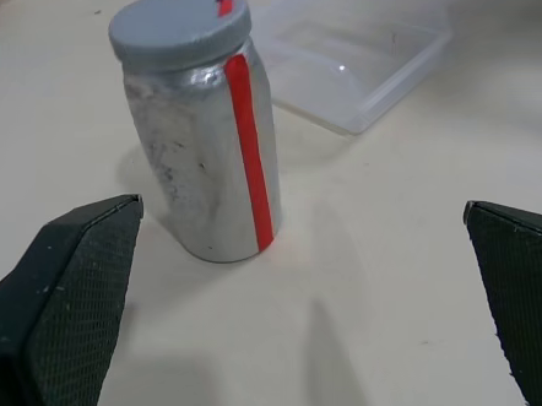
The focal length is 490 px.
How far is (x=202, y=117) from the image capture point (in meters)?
0.162

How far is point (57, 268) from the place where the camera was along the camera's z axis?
6.8 cm

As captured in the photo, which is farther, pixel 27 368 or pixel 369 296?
pixel 369 296

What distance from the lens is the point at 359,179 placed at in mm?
253

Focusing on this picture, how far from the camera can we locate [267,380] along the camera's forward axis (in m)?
0.183

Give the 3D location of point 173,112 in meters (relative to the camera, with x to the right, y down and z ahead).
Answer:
(-0.032, -0.030, 0.160)

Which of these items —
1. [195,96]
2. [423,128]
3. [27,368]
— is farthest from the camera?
[423,128]

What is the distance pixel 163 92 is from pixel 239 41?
30 millimetres

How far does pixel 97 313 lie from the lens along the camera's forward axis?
0.078m

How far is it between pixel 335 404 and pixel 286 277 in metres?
0.059

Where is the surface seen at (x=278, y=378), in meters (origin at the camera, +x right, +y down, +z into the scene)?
(0.003, 0.066, 0.183)

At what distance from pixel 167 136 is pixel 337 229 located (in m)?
0.098

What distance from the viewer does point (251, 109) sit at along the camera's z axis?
0.172 metres

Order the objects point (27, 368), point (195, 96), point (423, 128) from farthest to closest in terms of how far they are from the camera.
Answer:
point (423, 128) → point (195, 96) → point (27, 368)

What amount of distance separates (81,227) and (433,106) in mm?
253

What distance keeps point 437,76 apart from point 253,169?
0.177 meters

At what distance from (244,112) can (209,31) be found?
0.104 ft

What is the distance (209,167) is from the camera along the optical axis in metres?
0.178

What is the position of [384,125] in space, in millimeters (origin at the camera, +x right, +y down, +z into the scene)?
(66, -45, 280)

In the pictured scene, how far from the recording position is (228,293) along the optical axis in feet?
0.701

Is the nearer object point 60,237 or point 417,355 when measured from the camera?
point 60,237

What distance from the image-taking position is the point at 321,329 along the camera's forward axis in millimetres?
195
